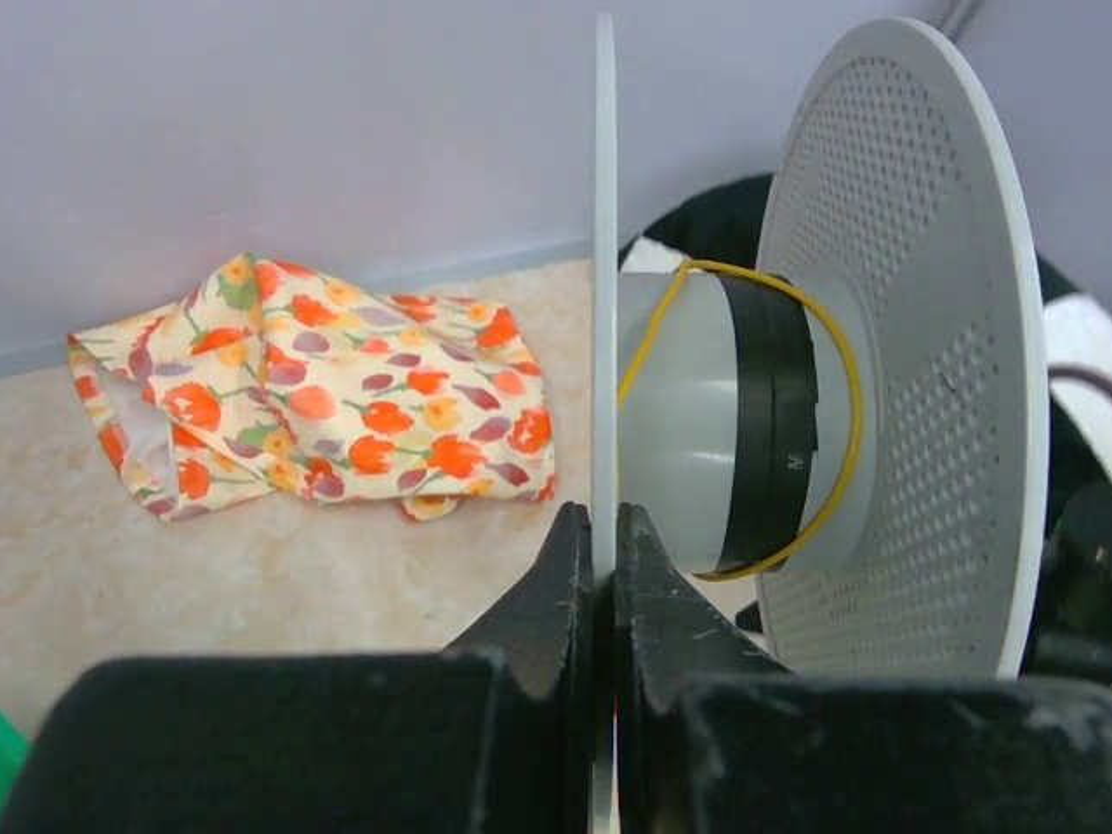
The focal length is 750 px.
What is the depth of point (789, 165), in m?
0.22
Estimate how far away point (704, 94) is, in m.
0.76
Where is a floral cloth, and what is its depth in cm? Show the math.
Position in the image: (327, 391)
Opposite edges: (77, 386), (542, 386)
Size in pixels = 542 - 77 = 465 px
True size ≈ 36.8 cm
Distance from the camera = focal length * true size / size in pixels = 750 * 36.8 / 465 = 59.4 cm
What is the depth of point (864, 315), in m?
0.17
